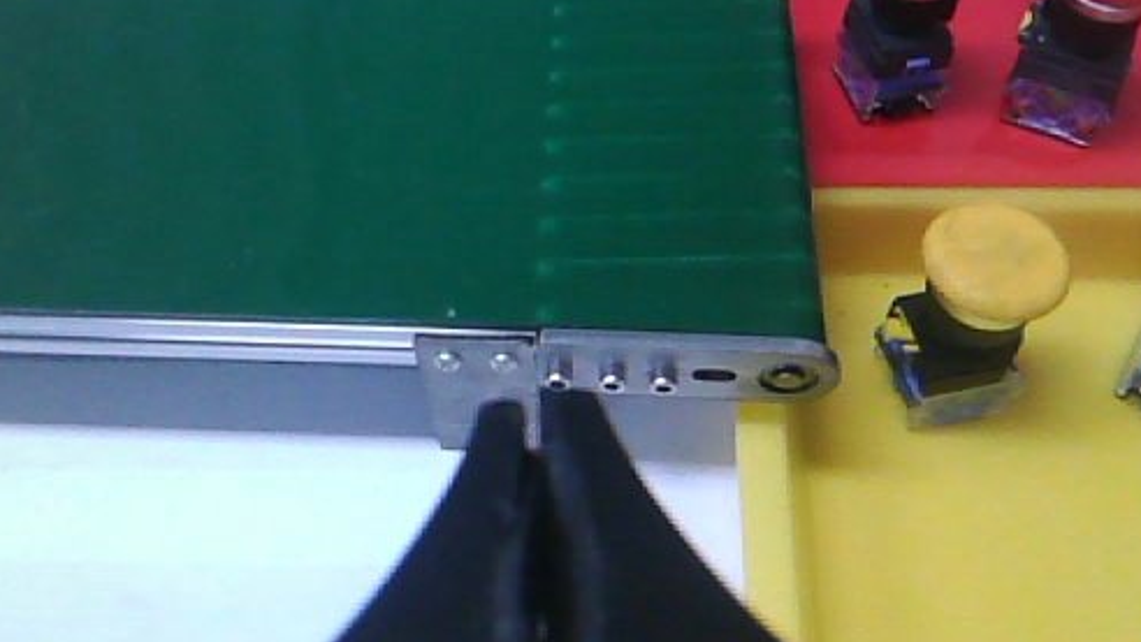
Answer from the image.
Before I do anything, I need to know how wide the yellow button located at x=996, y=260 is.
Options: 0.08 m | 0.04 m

0.04 m

